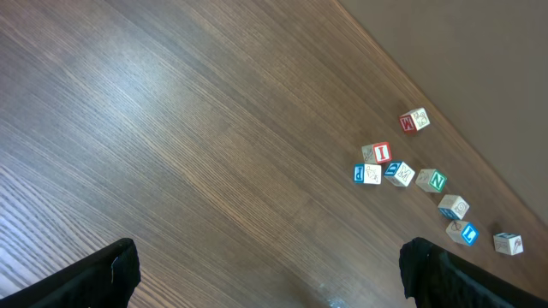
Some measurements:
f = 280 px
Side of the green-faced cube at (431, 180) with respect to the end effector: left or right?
Right!
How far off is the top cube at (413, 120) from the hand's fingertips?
About 44.0 cm from the top cube at (413, 120).
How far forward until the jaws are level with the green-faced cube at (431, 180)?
32.4 cm ahead.
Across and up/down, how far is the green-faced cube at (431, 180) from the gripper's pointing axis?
You'd move 25.9 cm right and 16.9 cm down.
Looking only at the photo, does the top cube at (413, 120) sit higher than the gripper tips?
Yes.
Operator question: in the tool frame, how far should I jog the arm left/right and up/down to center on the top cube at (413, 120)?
Move the gripper 23.0 cm right and 7.8 cm down.
